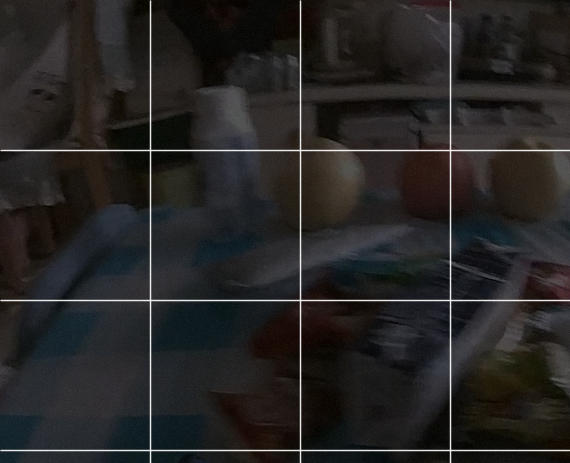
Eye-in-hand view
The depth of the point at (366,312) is 0.252 m.
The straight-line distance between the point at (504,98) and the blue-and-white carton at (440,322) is 1.384 m.
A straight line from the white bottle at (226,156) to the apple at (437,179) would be 0.183 m long.
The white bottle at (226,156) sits 0.411 m from the camera.
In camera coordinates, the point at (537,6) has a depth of 1.427 m.
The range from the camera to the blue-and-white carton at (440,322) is 0.187 m.
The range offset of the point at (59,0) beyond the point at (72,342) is 0.791 m.
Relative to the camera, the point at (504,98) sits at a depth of 1.353 m.
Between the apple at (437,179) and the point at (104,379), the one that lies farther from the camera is the apple at (437,179).
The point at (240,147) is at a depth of 0.413 m.
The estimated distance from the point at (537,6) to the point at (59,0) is 1.500 m.
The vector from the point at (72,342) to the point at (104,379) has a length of 0.062 m.
